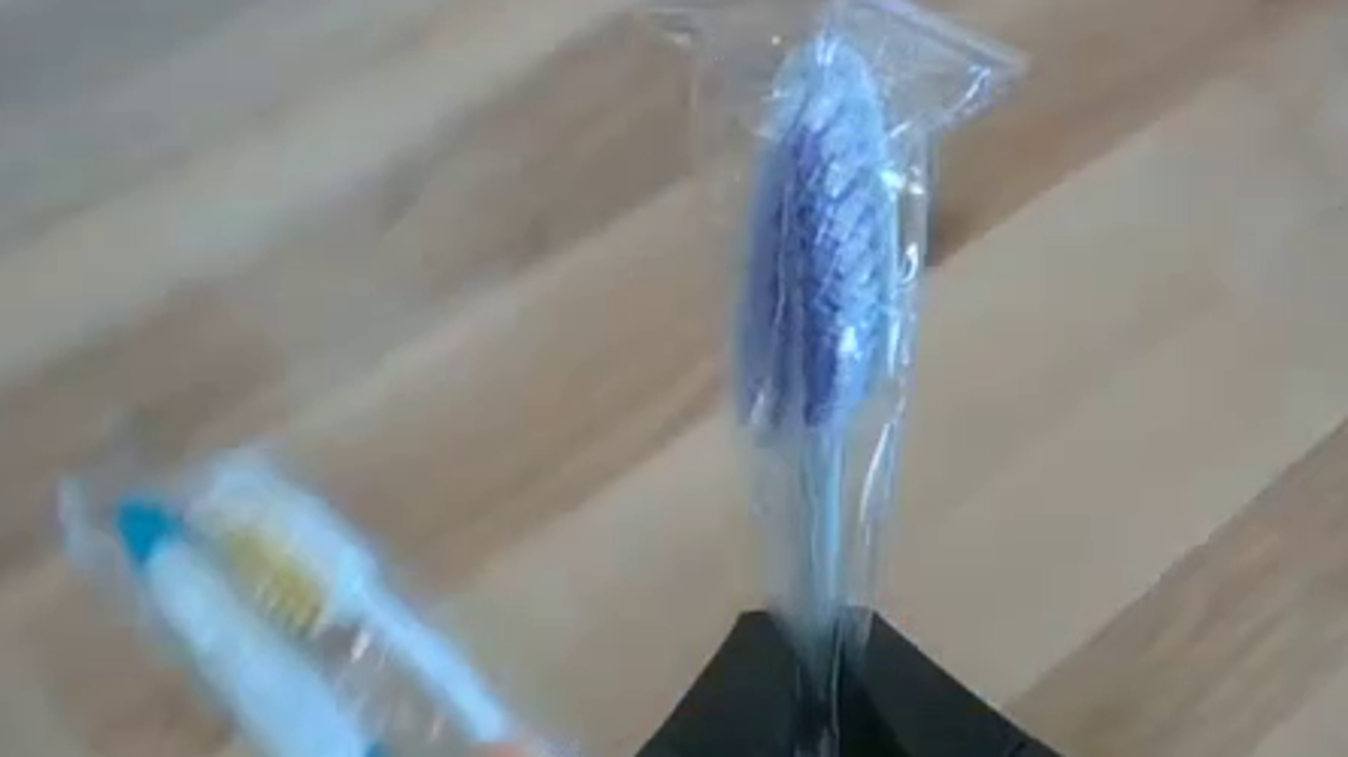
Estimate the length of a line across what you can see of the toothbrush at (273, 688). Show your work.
Real size ≈ 1.5 cm
Edges: (236, 719), (304, 663)
Apparent size = √((304 - 236)² + (719 - 663)²) = 88 px
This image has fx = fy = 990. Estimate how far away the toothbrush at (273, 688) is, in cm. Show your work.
Distance = focal length · real size / apparent size = 990 · 1.5 / 88 = 16.9 cm
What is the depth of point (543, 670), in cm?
18.4
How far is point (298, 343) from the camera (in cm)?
17.7
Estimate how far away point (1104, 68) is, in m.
0.227
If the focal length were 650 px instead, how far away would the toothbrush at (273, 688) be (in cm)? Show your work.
Distance = focal length · real size / apparent size = 650 · 1.5 / 88 = 11.1 cm
